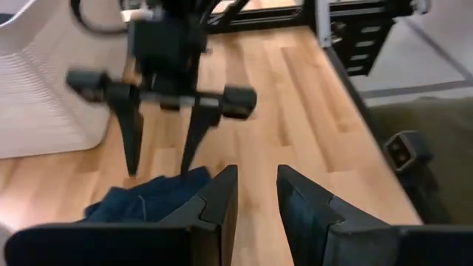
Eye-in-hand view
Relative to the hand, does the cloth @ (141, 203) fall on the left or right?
Left.
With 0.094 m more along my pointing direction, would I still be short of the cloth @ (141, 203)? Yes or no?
Yes.
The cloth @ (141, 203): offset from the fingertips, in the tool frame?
Left by 0.129 m, down by 0.123 m, forward by 0.148 m.
